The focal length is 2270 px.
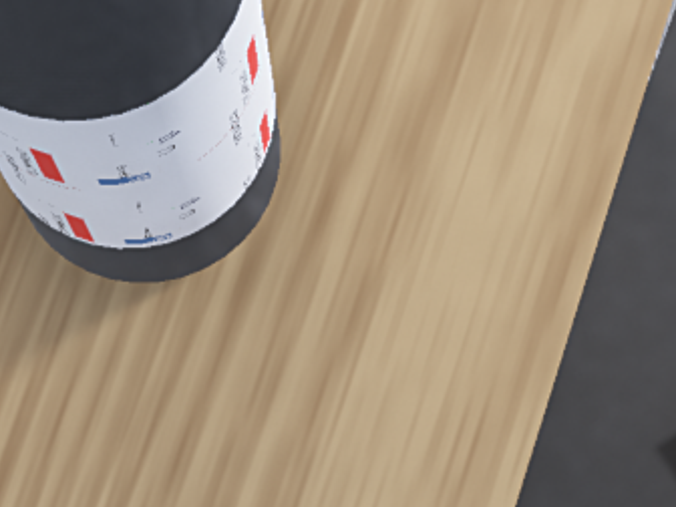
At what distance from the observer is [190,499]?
0.615 meters

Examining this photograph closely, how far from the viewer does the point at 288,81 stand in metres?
0.644

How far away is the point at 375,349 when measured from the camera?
0.624 m

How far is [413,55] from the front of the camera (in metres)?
0.645

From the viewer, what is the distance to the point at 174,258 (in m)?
0.608
